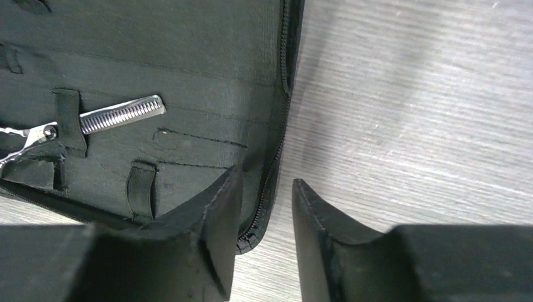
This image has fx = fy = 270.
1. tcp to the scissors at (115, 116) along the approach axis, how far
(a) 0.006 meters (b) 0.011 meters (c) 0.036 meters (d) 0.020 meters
(c) 0.036 meters
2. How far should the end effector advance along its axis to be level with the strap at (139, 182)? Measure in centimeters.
1.2 centimeters
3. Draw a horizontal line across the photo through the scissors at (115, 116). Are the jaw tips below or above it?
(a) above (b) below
(b) below
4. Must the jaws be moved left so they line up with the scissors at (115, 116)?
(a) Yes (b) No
(a) Yes
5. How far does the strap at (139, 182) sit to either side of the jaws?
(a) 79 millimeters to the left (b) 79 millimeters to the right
(a) 79 millimeters to the left
